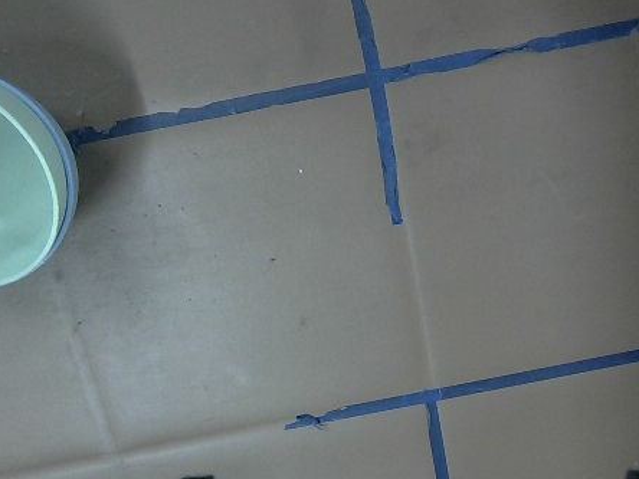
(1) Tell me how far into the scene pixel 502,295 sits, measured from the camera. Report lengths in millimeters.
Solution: 476
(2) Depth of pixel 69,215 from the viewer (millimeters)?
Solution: 412
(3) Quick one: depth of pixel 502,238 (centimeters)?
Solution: 46.4
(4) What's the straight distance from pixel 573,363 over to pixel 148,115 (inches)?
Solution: 13.8
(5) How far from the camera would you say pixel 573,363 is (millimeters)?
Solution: 488
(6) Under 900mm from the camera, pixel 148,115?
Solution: Yes
